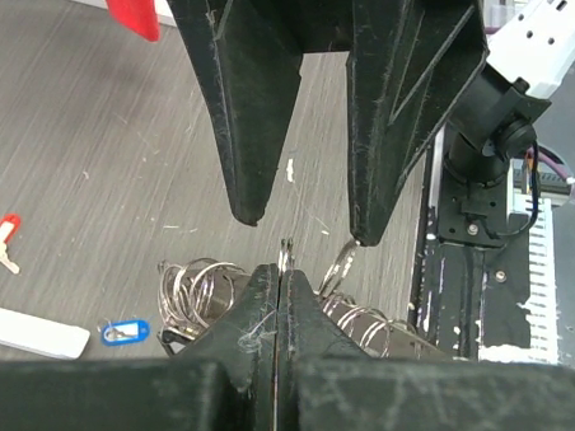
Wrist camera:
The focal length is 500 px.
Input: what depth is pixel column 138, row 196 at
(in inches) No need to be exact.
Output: Close to 23 inches.
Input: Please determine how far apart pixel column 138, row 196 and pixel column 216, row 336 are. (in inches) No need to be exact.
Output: They're about 20 inches apart.
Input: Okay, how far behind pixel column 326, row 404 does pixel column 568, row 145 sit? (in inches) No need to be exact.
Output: About 21 inches.
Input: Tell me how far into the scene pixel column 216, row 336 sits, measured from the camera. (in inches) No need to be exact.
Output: 4 inches, roughly.
